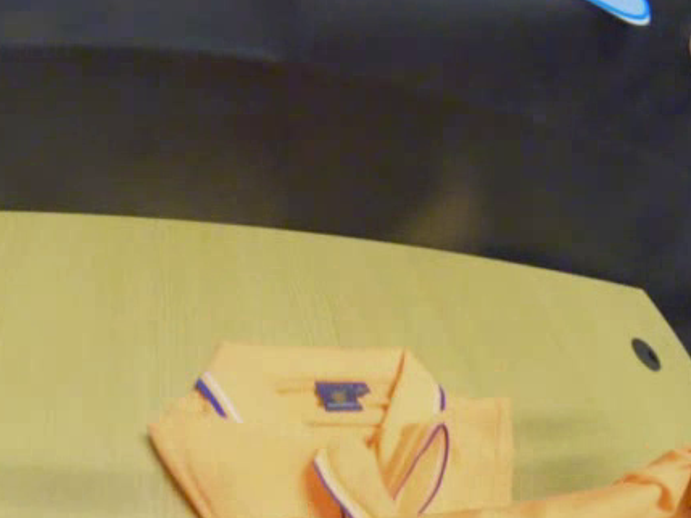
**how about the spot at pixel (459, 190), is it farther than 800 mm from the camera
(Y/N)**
N

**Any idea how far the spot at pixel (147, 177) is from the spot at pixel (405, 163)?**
About 27.0 cm

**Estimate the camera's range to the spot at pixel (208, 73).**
About 43.9 cm

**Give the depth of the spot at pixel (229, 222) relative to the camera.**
About 54.1 cm

